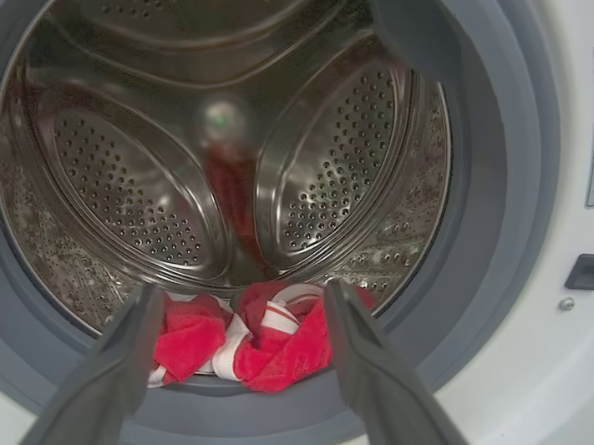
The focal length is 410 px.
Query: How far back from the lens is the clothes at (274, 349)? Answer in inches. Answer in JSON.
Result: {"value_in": 12.3}
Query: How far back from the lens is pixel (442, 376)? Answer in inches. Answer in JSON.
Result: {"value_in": 10.3}
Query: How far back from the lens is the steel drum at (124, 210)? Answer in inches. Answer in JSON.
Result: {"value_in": 22.1}
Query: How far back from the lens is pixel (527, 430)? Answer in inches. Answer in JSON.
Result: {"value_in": 11.1}
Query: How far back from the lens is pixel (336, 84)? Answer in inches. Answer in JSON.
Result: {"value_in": 20.5}
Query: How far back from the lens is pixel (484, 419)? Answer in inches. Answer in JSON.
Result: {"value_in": 11.3}
